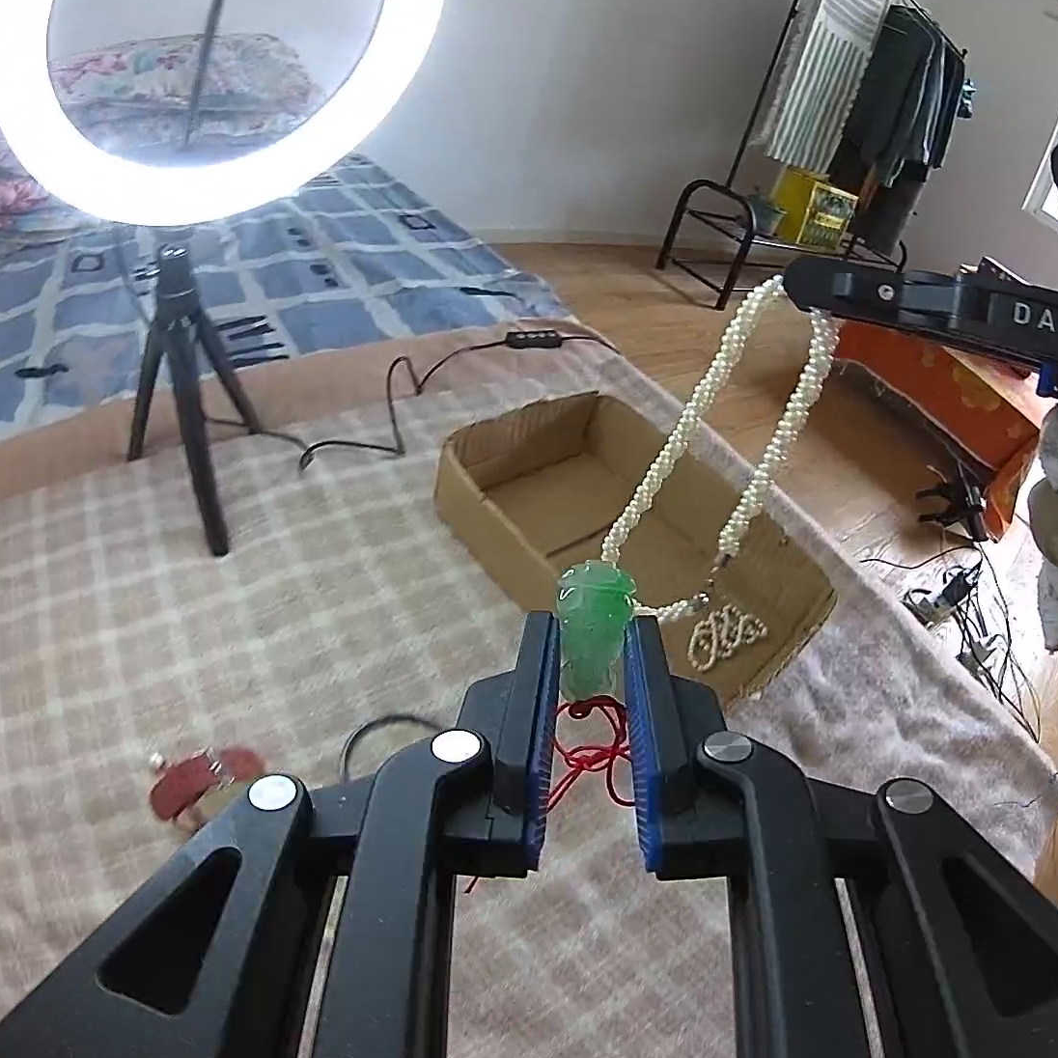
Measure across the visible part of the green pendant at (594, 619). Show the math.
Physical span: about 3.0 cm
Endpoints: (590, 697), (598, 560)
Span in the image = sqrt((598 - 590)^2 + (697 - 560)^2) = 137 px
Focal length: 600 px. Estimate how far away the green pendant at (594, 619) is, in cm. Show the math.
Distance = focal length * physical span / span in the image = 600 * 3.0 / 137 = 13.1 cm
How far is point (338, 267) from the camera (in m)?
0.760
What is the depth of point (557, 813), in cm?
28.9
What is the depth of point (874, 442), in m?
1.502
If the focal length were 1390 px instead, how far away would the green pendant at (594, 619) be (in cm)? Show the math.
Distance = focal length * physical span / span in the image = 1390 * 3.0 / 137 = 30.4 cm
